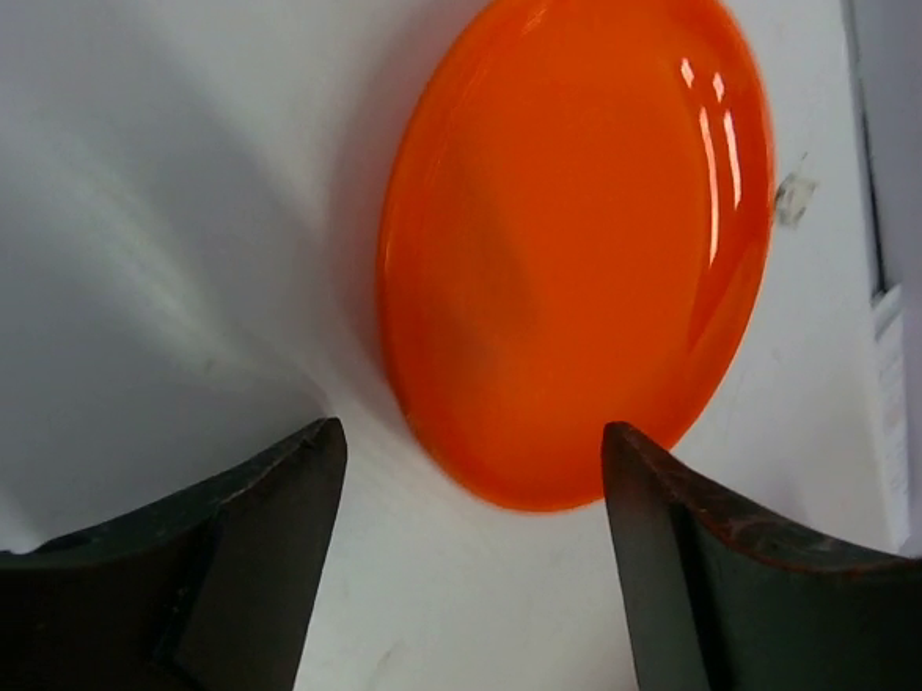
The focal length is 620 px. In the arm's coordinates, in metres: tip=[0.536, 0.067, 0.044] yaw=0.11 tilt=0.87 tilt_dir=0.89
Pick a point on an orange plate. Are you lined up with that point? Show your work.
Orange plate: at (577, 209)
Where the gripper would land if it went straight down: (436, 416)
Offset right in the picture ~ 0.049 m
Offset up in the picture ~ 0.050 m
Picture right, in the arm's axes = (cos(yaw), sin(yaw)) = (cos(0.11), sin(0.11)) = (0.994, 0.110)
Picture up, in the arm's axes = (-sin(yaw), cos(yaw)) = (-0.110, 0.994)
Move = offset right * picture right + offset up * picture up = 0.049 * (0.994, 0.110) + 0.050 * (-0.110, 0.994) = (0.043, 0.055) m
Goal = tip + move = (0.536, 0.067) + (0.043, 0.055) = (0.579, 0.122) m
Length of the move = sqrt(0.043**2 + 0.055**2) = 0.070 m
Lined up (within 0.02 m)? 0.070 >= 0.02, so no
